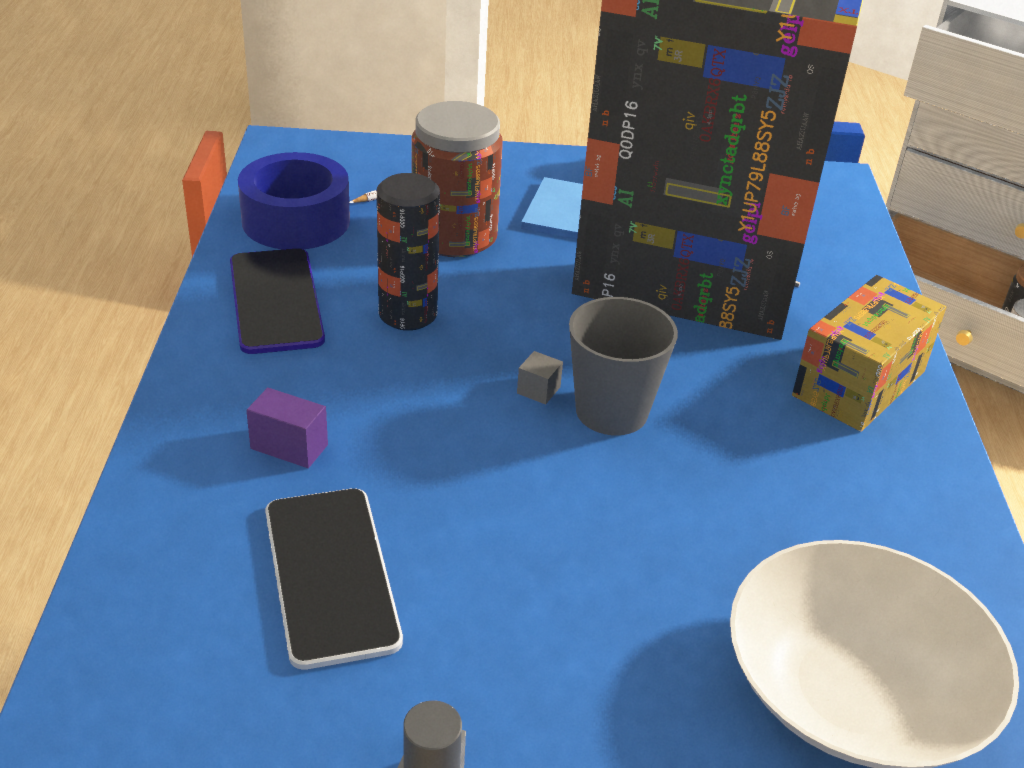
- the jar @ (461, 172)–the cup @ (617, 381) distance: 28.9 cm
- the jar @ (461, 172) depth: 112.5 cm
- the box @ (867, 351) to point (836, 617) dist: 24.0 cm
- estimated depth of point (617, 367): 93.9 cm
- the box @ (867, 351) distance from viewpoint: 98.5 cm
- camera-to-cup @ (617, 381) distance: 95.1 cm
- closer to camera (point (946, 598) vs point (310, 95)): point (946, 598)
- depth of point (616, 659): 82.1 cm
